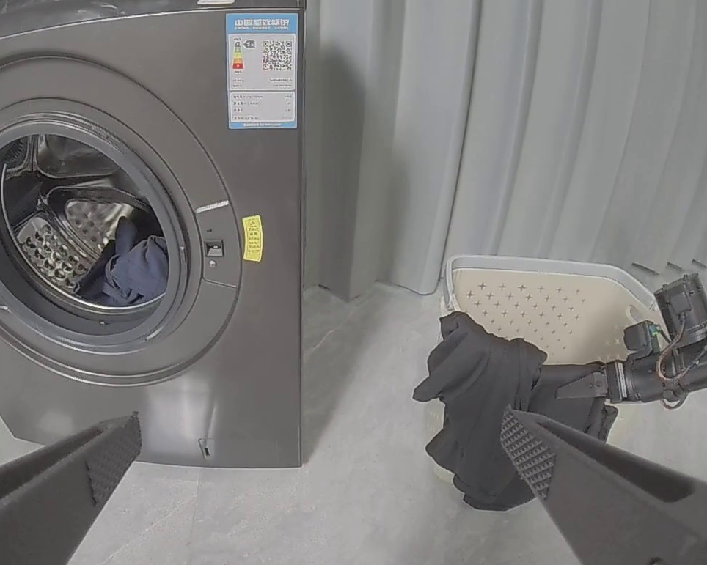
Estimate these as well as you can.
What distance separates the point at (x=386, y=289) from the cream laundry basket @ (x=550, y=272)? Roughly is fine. 594mm
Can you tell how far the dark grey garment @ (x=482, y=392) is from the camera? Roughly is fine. 469mm
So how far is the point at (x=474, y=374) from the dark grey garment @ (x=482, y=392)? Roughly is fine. 26mm
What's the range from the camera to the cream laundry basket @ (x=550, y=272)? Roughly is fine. 687mm
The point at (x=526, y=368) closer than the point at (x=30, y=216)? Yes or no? yes
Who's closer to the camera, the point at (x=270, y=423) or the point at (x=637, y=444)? the point at (x=270, y=423)
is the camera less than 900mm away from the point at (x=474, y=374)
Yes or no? yes
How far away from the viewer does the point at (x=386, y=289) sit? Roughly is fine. 1215mm
